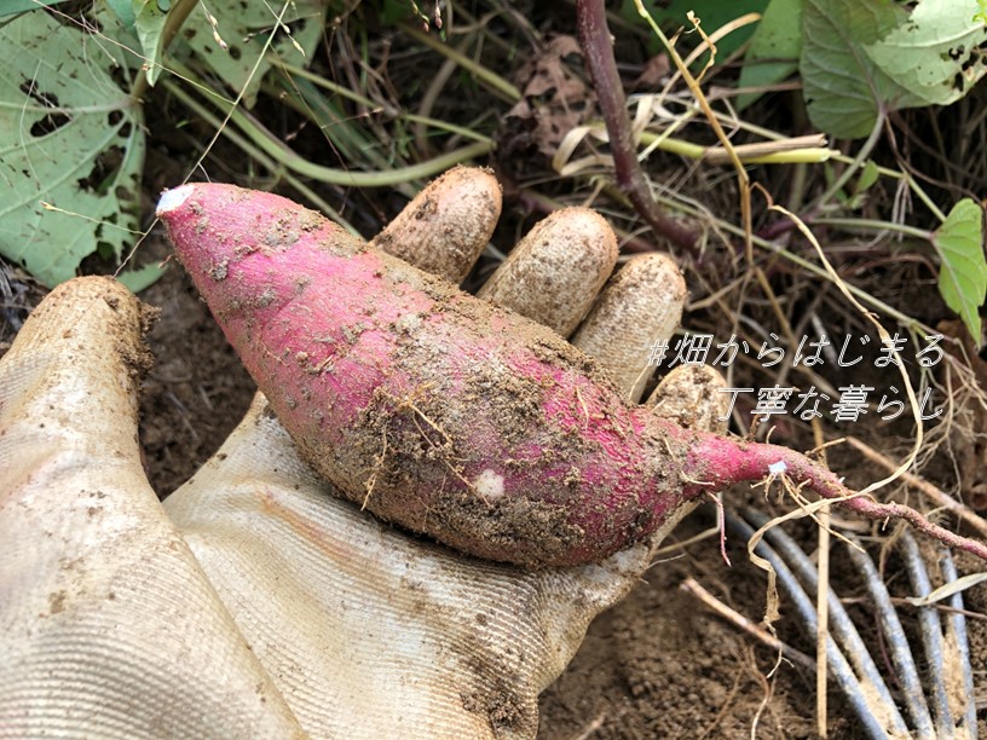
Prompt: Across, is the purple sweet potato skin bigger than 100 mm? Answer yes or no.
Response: no

